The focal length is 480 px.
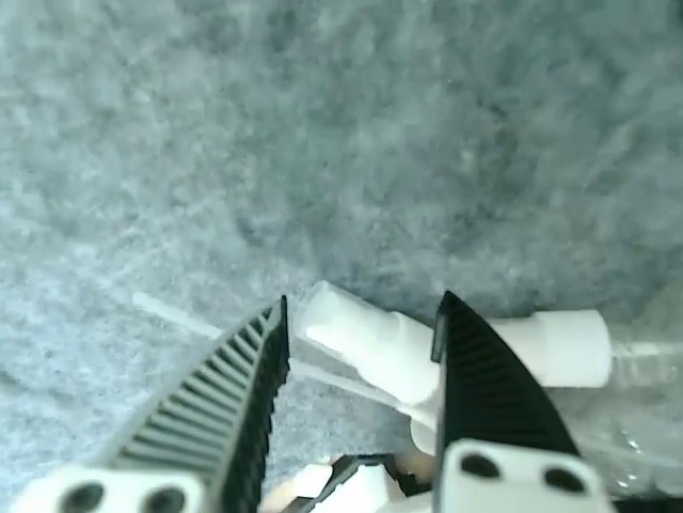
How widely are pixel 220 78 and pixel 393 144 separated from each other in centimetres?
3.9

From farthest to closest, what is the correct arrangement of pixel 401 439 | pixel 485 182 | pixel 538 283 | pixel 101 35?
pixel 401 439, pixel 538 283, pixel 485 182, pixel 101 35

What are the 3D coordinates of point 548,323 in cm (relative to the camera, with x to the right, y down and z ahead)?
(5.7, 1.8, 13.4)

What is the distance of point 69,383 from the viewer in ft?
0.48

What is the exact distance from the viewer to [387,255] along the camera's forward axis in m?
0.13

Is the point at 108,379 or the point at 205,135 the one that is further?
the point at 108,379

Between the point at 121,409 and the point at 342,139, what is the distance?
11.3 centimetres

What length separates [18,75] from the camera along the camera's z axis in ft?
0.31

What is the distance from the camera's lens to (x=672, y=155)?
0.12 m

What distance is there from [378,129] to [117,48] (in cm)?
5.4

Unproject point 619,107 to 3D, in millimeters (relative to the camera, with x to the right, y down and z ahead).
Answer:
(63, -34, 108)

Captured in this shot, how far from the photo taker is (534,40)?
3.86 inches

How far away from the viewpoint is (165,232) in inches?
4.62

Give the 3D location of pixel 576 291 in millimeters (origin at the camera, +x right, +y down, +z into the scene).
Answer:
(69, 9, 141)

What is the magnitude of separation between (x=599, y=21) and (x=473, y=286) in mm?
70

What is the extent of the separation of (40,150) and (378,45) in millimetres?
74

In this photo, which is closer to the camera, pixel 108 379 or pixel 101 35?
pixel 101 35

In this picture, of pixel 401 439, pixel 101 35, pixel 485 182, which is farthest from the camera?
pixel 401 439

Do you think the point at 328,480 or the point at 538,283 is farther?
the point at 328,480

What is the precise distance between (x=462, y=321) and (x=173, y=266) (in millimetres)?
74

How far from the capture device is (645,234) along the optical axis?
0.13 metres

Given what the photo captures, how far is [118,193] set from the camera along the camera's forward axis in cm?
11.0

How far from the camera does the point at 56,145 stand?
102 millimetres
